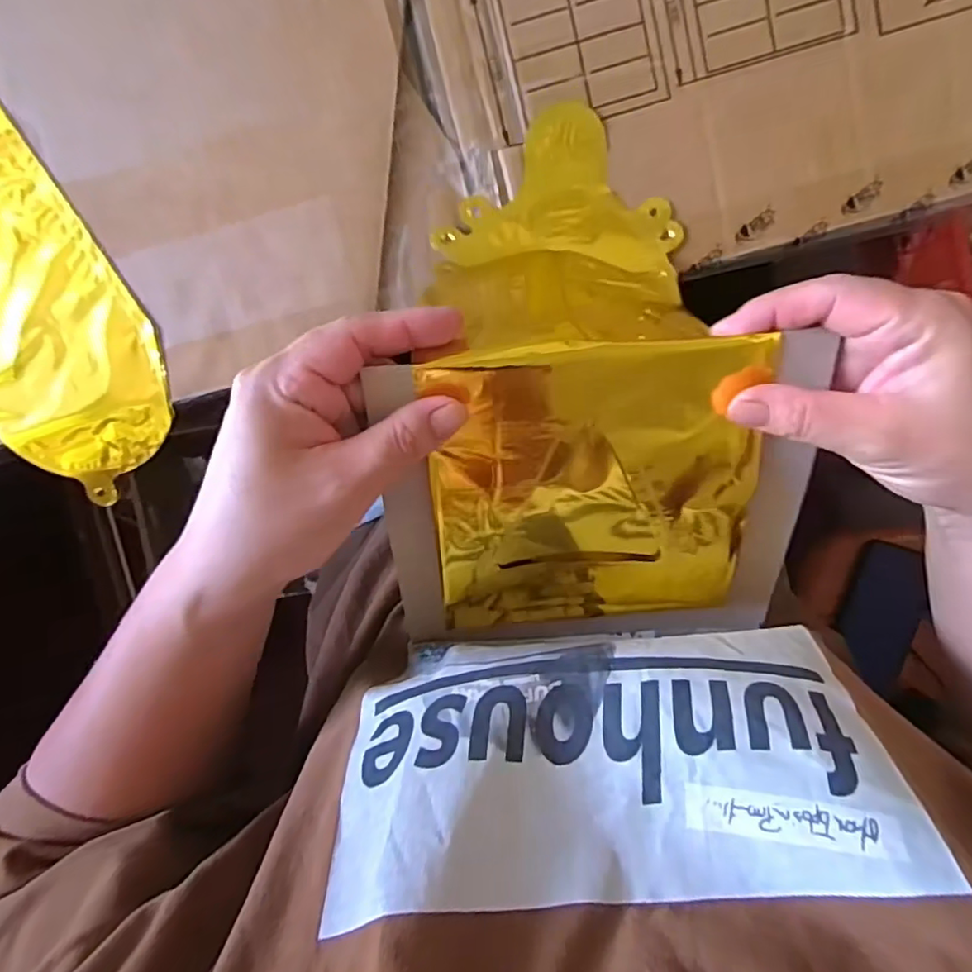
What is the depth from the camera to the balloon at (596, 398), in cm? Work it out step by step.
Edges: (583, 103), (583, 621)
True size across the view ≈ 24.1 cm
Size in the image = 621 − 103 = 518 px
Focal length ≈ 580 px
Distance = focal length × true size / size in the image = 580 × 24.1 / 518 = 27.0 cm
